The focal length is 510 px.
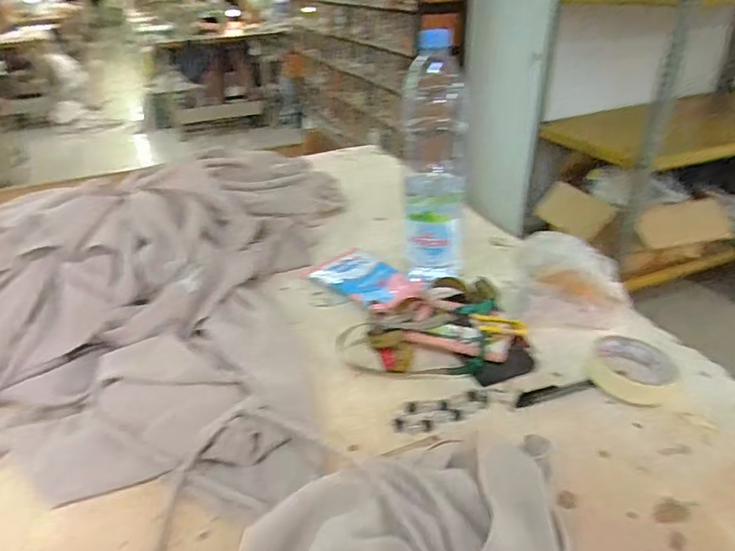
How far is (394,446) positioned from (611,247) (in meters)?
1.44

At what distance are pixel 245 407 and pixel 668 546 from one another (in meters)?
0.39

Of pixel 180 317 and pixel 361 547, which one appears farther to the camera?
pixel 180 317

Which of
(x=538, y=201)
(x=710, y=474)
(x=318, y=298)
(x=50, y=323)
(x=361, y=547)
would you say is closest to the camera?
(x=361, y=547)

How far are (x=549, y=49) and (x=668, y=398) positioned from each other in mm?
1594

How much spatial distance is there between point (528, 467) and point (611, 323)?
272 millimetres

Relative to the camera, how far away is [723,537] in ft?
1.35

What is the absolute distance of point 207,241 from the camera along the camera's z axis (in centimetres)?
76.6

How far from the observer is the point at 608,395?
54.7 centimetres

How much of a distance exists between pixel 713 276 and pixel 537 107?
932mm

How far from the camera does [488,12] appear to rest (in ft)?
6.70

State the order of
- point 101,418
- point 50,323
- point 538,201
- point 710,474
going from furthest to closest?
point 538,201 → point 50,323 → point 101,418 → point 710,474

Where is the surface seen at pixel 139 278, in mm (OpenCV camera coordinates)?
(-290, 3, 653)

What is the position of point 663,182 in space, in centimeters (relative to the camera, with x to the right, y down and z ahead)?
(95.0, -30.0, 164.6)

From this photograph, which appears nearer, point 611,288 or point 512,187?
point 611,288

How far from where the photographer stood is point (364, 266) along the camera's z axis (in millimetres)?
776

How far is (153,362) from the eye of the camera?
0.55 meters

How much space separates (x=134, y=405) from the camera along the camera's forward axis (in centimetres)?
51.1

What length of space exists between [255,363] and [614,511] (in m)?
0.38

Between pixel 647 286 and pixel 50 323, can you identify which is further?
pixel 647 286

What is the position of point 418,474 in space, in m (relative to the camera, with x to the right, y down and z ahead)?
(0.043, 0.165, 0.426)

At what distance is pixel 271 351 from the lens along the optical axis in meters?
0.60

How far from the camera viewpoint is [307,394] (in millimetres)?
559
